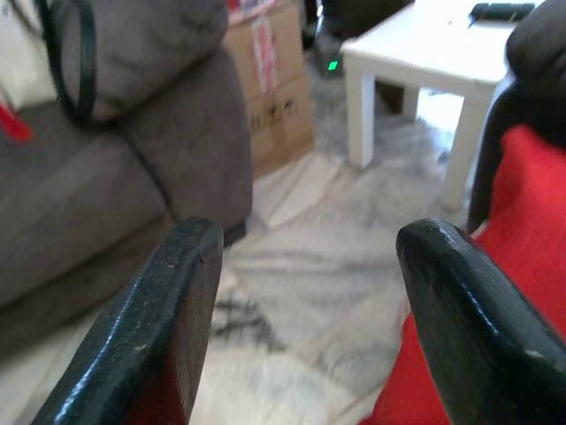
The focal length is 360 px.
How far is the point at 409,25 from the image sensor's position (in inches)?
31.93

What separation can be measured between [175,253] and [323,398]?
2.134ft

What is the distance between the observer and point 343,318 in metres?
0.729

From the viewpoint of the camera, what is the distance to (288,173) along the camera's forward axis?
40.68 inches

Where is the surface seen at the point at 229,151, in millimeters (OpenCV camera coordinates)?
(-114, -127, 726)

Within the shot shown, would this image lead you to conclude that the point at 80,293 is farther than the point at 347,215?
No

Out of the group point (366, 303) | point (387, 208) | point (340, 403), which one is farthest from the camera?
point (387, 208)

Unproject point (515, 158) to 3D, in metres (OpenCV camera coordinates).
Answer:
(0.210, -0.051, 0.326)

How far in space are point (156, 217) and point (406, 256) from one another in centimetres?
67.8

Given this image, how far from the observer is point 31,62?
58.4cm

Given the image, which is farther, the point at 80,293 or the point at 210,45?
the point at 80,293

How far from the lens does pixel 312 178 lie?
100.4cm

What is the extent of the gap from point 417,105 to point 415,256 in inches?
44.29

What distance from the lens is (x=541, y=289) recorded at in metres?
0.281

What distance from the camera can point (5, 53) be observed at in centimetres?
56.3

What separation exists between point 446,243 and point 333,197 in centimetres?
87.1

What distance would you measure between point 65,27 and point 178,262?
0.638 m

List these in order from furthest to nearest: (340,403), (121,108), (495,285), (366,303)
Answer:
(366,303)
(340,403)
(121,108)
(495,285)

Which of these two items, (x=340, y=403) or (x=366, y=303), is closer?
(x=340, y=403)

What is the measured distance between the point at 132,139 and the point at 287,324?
0.460 m

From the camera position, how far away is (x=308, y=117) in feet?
3.305

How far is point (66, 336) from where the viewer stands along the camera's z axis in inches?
32.51

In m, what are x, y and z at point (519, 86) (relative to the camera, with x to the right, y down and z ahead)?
(0.227, -0.125, 0.346)
